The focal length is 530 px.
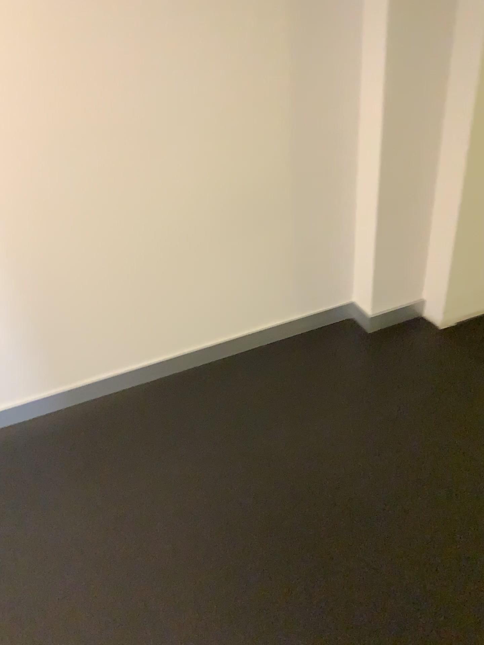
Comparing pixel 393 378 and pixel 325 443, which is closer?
pixel 325 443

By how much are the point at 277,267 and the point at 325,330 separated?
388 mm

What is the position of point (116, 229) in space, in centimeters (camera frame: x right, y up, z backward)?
(-41, 30, -174)

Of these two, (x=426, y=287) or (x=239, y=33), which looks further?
(x=426, y=287)

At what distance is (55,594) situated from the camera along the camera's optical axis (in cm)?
144

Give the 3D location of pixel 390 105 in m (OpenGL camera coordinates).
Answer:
(0.47, 0.69, -1.72)

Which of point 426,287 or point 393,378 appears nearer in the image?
point 393,378

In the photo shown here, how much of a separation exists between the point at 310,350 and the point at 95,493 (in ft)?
3.19

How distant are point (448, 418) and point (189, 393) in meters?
0.93

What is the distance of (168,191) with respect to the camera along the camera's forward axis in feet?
5.68

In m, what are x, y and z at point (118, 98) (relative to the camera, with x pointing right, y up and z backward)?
(-0.36, 0.64, -1.53)

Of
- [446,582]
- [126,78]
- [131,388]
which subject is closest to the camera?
[446,582]

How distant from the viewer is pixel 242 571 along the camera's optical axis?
1.44 meters

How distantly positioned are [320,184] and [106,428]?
116 centimetres

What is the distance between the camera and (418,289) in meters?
2.19

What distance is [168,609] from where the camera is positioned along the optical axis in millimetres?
1374

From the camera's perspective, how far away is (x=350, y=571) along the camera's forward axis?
4.62 ft

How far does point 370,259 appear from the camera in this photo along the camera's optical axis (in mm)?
2061

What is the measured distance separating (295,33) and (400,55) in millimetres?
334

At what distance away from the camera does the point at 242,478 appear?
1.68m

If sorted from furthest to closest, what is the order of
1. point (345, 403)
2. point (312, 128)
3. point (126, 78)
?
1. point (345, 403)
2. point (312, 128)
3. point (126, 78)

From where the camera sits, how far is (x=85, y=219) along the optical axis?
1.68 meters

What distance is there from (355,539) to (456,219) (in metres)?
1.17
